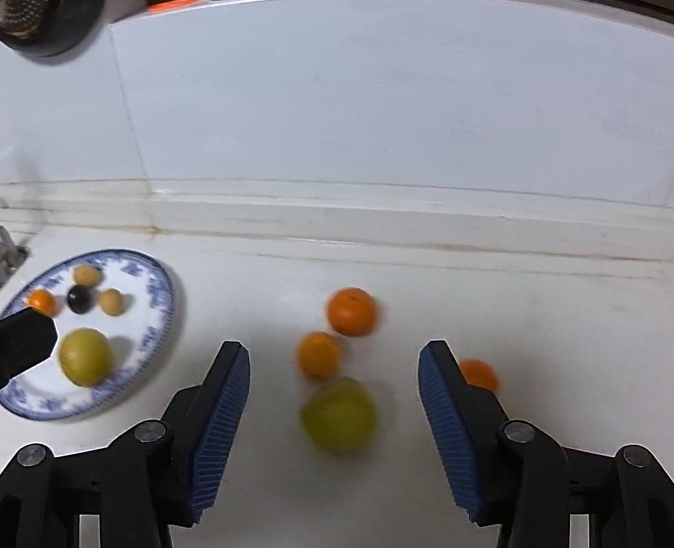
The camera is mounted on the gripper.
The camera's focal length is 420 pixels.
Question: What distance separates the worktop at pixel (567, 315) from the camera?
Answer: 13.5 in

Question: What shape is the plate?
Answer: The plate is round.

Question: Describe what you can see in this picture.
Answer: An open black gripper with blue ridged pads is over a white surface with green and orange fruit on it, beside a blue-and-white plate holding more small round items.

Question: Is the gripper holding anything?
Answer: No, the gripper is open and isn't holding anything.

